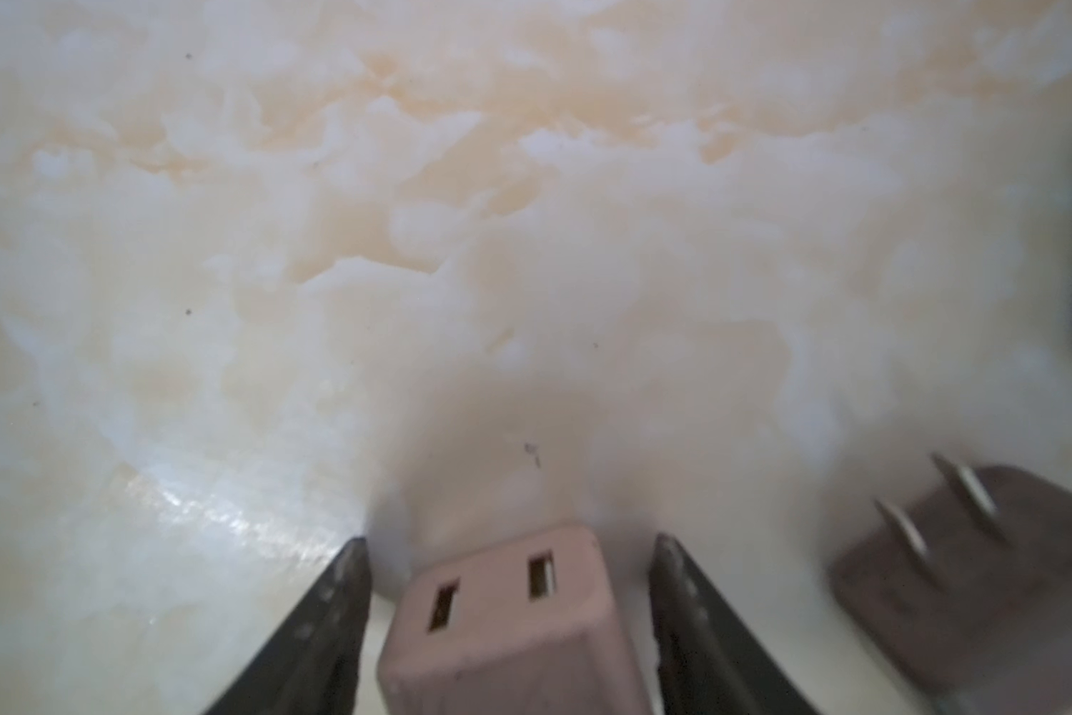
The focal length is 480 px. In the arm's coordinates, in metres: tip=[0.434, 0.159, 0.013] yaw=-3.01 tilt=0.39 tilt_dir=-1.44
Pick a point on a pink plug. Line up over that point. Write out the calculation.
Pink plug: pixel (507, 638)
Going straight down, the gripper lands at: (517, 582)
Offset right in the picture ≈ -0.002 m
Offset up in the picture ≈ 0.009 m (as if seen from straight overhead; perspective puts the point's pixel below the landing spot)
Picture right, in the arm's axes = (cos(yaw), sin(yaw)) = (cos(-3.01), sin(-3.01)) = (-0.991, -0.131)
Picture up, in the arm's axes = (-sin(yaw), cos(yaw)) = (0.131, -0.991)
Move = offset right × picture right + offset up × picture up = -0.002 × (-0.991, -0.131) + 0.009 × (0.131, -0.991) = (0.003, -0.009) m
New position = tip + move = (0.434, 0.159) + (0.003, -0.009) = (0.437, 0.150) m
Distance to move = √(0.003² + (-0.009)²) = 0.009 m
Lined up already (within 0.02 m)? 0.009 < 0.02, so yes
